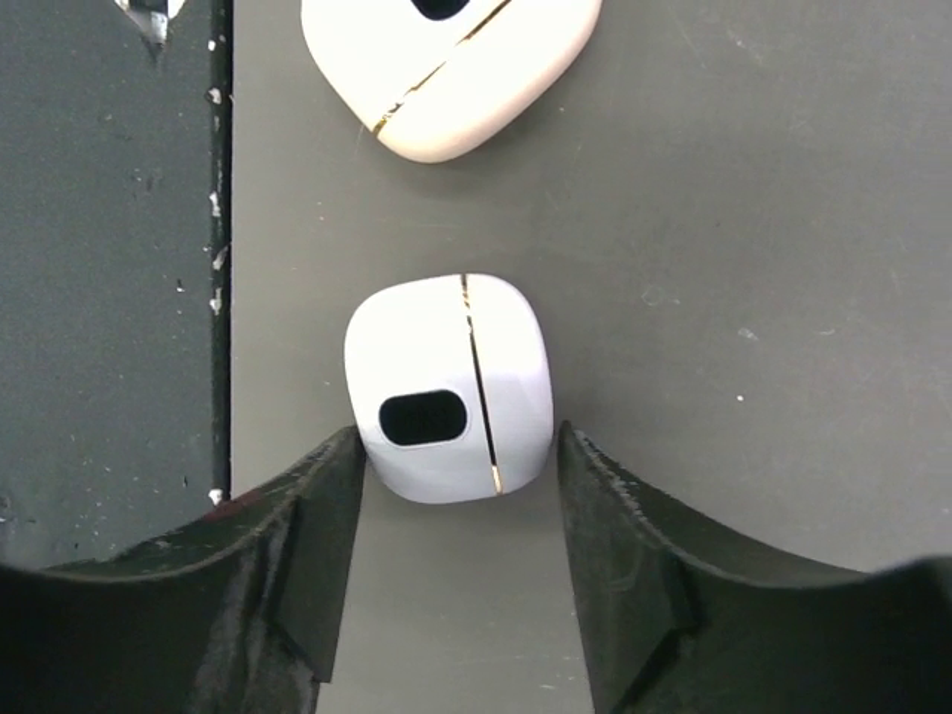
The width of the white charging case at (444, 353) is 4.5 cm.
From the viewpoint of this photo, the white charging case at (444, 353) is 12.9 cm away.
